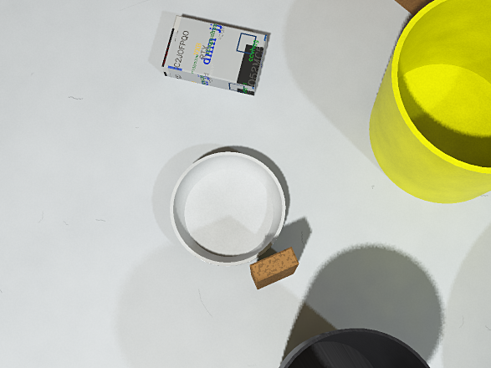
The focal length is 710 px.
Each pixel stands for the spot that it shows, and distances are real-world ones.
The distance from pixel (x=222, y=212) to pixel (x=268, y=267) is 6.9 cm.
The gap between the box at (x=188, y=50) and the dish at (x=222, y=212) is 4.0 cm.
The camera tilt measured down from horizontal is 78 degrees.
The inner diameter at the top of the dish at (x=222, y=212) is 5.8 cm.
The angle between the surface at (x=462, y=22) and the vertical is 2 degrees.
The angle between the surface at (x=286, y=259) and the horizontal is 0 degrees.
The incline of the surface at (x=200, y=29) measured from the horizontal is 0 degrees.
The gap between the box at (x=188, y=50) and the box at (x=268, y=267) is 9.6 cm.
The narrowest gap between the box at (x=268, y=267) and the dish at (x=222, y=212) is 0.5 cm.
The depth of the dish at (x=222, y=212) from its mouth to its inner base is 1.4 cm.
